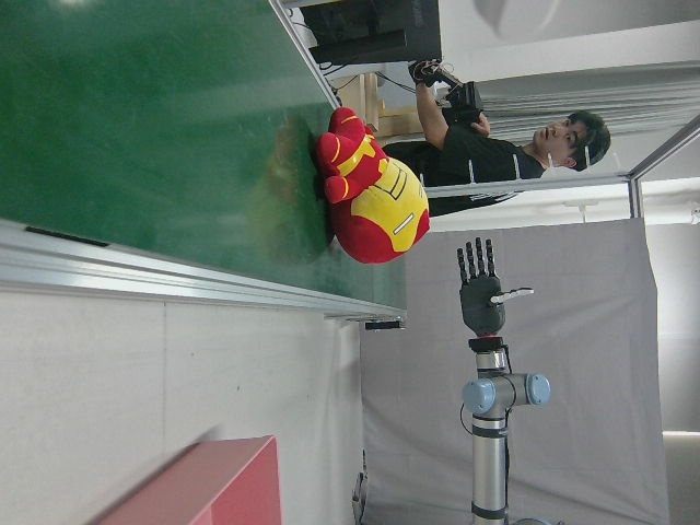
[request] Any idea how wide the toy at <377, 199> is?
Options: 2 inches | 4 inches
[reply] 4 inches
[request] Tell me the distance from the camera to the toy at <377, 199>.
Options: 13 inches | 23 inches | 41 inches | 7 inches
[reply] 23 inches
